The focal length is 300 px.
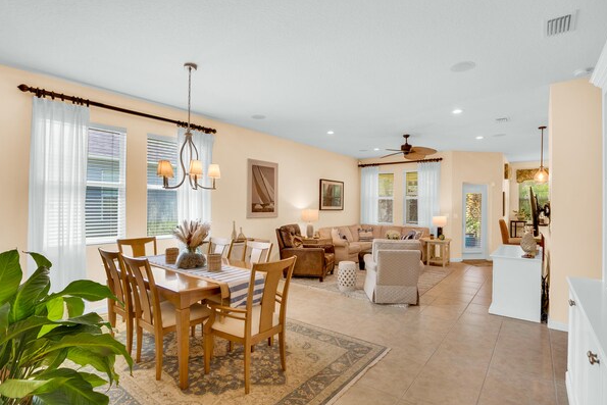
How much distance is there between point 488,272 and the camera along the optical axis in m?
6.32

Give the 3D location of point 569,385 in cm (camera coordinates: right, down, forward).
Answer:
(194, 133, 215)

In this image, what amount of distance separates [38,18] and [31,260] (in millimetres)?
2540

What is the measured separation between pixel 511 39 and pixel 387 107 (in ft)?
6.46

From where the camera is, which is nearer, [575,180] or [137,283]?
[137,283]

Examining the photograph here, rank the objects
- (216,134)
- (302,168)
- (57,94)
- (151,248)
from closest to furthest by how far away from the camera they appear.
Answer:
(57,94) < (151,248) < (216,134) < (302,168)

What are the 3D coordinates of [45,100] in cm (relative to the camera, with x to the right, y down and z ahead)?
(-286, -113, 347)

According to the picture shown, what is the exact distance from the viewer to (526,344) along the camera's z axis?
3.05 metres

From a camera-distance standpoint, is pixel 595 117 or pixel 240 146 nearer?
pixel 595 117

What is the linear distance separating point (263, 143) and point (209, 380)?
4529 mm

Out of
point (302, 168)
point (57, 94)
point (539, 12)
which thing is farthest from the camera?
point (302, 168)

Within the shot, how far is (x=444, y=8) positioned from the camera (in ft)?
7.11

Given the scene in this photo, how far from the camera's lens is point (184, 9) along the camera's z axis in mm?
2255

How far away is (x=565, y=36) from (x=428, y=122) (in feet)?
8.92

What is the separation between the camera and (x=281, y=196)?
6601mm

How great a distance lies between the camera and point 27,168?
134 inches

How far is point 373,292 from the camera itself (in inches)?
170

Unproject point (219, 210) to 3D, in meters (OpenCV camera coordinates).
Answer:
(-1.43, 0.14, 5.27)

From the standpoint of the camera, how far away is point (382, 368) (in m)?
2.61

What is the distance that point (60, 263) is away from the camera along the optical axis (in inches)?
138

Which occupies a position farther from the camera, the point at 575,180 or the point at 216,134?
the point at 216,134

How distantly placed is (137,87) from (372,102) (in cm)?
304

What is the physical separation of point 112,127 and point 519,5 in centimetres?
442
